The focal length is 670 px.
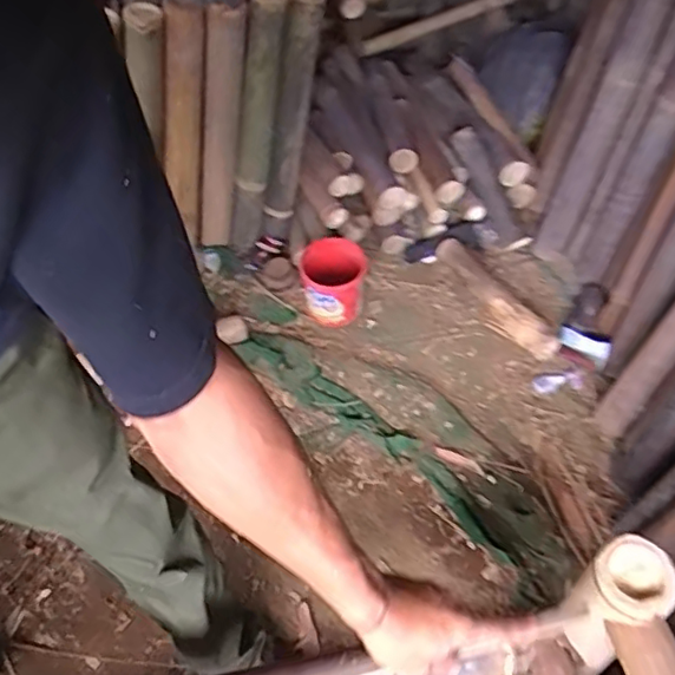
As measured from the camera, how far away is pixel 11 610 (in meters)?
1.122

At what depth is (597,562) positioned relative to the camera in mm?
668

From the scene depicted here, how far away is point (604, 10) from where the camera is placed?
1330 mm

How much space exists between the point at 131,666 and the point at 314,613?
11.88 inches

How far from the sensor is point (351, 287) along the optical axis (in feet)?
4.622

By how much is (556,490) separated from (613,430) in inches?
6.55

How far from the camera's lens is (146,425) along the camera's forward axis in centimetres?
39.9

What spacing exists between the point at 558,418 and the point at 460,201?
64.8 cm

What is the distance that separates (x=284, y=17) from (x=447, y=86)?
769mm

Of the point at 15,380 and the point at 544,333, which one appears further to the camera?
the point at 544,333

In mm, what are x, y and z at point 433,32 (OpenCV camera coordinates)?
(324, -1029, 2250)

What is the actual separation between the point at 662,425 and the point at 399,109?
1.077 metres

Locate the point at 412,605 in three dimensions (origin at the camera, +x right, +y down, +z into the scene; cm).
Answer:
(5.7, 20.5, 51.0)

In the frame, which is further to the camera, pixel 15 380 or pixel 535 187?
pixel 535 187

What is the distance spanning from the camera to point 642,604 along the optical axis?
0.640 meters

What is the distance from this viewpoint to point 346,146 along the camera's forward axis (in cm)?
163.6

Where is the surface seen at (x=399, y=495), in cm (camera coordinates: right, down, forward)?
(11.5, 29.3, 124.2)

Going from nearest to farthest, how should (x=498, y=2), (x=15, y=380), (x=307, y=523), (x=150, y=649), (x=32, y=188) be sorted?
(x=32, y=188) → (x=307, y=523) → (x=15, y=380) → (x=150, y=649) → (x=498, y=2)

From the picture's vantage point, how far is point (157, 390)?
359 mm

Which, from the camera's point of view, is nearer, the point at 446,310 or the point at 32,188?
the point at 32,188

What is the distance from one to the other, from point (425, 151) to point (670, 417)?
0.871 metres

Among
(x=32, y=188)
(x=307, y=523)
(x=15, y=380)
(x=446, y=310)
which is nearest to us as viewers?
(x=32, y=188)

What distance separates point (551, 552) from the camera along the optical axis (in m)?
1.141
